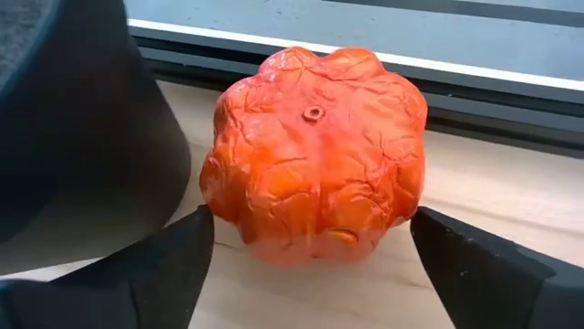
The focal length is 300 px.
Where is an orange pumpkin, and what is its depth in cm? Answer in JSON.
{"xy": [311, 178], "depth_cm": 7.9}
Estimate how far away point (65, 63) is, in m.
0.06
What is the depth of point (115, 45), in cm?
7.5
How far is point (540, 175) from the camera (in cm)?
13.5
